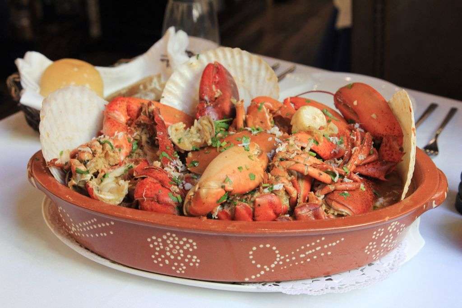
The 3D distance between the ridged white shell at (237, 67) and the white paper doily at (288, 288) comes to 10.4 inches.
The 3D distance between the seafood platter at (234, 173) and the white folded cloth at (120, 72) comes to 15.8 inches.
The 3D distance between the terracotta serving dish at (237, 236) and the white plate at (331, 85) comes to 17.3 inches.
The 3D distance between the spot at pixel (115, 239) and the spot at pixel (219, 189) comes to 3.9 inches.
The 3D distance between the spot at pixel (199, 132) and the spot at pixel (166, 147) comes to 1.3 inches.
